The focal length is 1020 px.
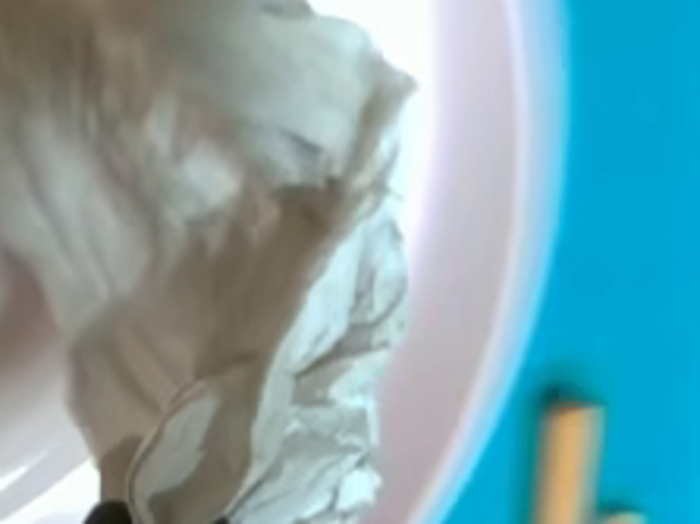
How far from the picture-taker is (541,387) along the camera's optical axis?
0.16m

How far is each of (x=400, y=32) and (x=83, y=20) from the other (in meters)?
0.04

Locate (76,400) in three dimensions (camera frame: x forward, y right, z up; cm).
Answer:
(12.3, -3.4, -1.7)

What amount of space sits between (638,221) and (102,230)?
0.277ft

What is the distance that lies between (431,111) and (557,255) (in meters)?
0.04

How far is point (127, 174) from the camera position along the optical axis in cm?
10.9

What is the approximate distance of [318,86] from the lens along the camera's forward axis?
0.11 metres

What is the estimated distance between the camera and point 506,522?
17.2cm

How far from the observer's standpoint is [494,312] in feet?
0.45

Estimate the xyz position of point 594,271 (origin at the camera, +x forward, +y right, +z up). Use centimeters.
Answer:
(16.0, 3.5, -0.1)

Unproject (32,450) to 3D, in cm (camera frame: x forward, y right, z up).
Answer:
(13.0, -4.1, -2.5)

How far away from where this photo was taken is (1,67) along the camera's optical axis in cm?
10.7

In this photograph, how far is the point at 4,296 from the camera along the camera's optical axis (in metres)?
0.12

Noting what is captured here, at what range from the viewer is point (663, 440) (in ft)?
0.58

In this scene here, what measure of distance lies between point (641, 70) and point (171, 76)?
75mm

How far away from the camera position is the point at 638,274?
6.42 inches

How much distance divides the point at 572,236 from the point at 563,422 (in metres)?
0.03
